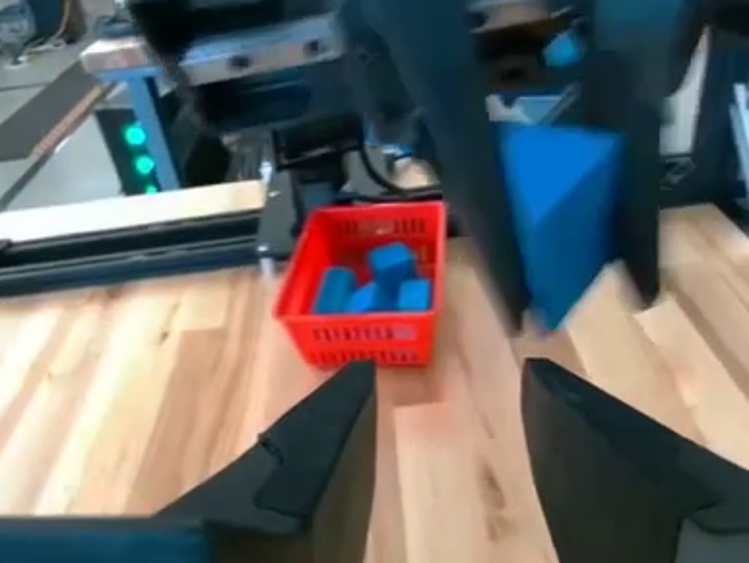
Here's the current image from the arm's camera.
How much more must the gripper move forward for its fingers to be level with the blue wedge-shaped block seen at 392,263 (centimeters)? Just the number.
38.3
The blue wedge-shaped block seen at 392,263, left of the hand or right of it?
left
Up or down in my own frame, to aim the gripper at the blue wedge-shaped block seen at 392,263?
down
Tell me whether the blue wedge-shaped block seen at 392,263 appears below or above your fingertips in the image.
above
